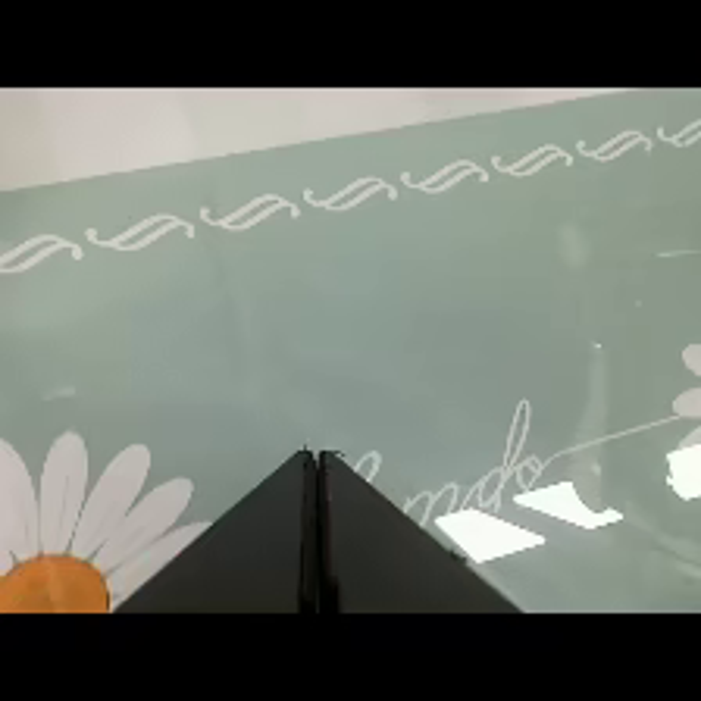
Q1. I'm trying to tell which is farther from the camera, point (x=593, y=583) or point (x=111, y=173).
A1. point (x=593, y=583)

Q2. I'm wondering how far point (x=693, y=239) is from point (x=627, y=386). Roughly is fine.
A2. 6 centimetres

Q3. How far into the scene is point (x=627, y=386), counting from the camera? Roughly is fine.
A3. 31 centimetres

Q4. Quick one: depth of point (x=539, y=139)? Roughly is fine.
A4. 27 centimetres

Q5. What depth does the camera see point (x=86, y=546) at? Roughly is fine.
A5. 25 centimetres

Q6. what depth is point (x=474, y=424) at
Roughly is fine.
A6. 29 centimetres

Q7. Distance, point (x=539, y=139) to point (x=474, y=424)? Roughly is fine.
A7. 11 centimetres

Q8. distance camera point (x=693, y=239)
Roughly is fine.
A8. 30 centimetres

